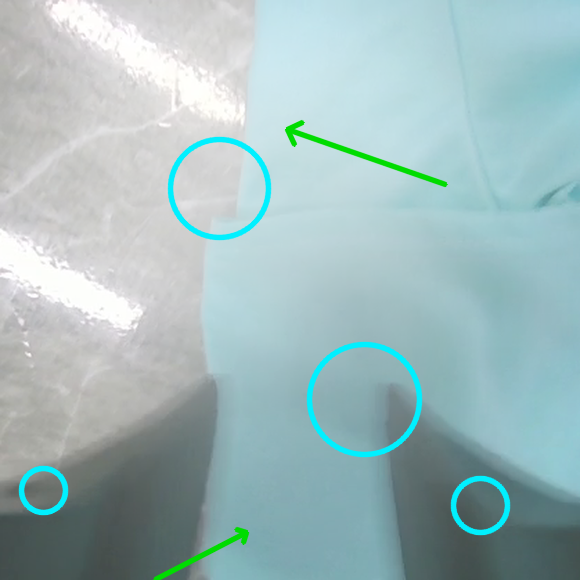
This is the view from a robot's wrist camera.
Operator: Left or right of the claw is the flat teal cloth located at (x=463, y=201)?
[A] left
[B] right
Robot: [B] right
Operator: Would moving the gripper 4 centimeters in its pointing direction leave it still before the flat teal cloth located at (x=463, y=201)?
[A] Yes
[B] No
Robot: [A] Yes
